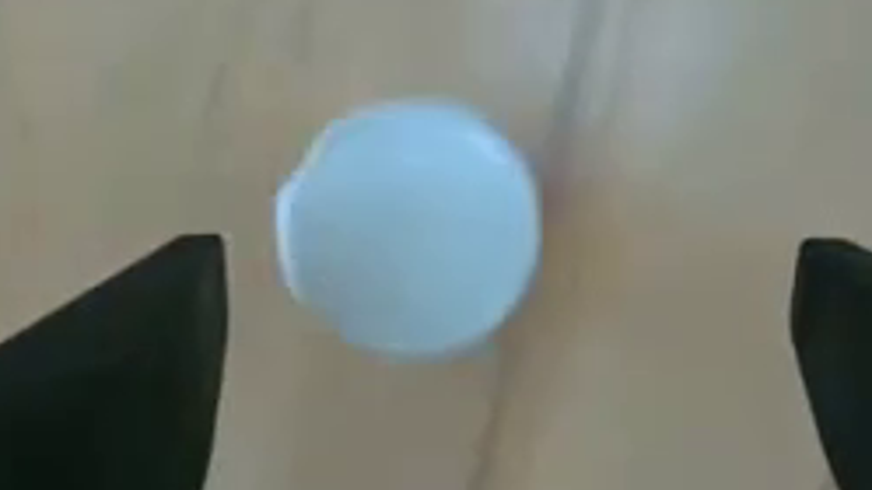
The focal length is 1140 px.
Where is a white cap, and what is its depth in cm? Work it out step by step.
Location: (404, 225)
Edges: (274, 229), (541, 229)
Span in the image = 541 - 274 = 267 px
Physical span ~ 2.6 cm
Depth = focal length * physical span / span in the image = 1140 * 2.6 / 267 = 11.1 cm
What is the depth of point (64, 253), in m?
0.172
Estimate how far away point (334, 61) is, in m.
0.175
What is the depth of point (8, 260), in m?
0.172
